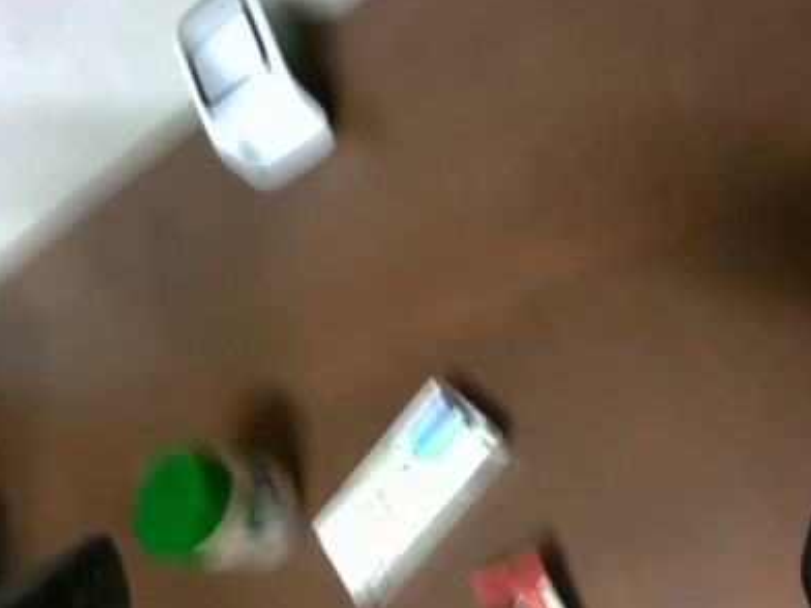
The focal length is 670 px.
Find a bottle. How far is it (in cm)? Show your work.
Position in the image: (216, 497)
Opposite edges: (136, 496), (296, 521)
Apparent size = √((296 − 136)² + (521 − 496)²) = 162 px
Actual size ≈ 9.9 cm
Depth = focal length × actual size / apparent size = 670 × 9.9 / 162 = 40.9 cm
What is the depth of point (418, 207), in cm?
46.6
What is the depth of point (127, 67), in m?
0.606
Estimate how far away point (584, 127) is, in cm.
41.3
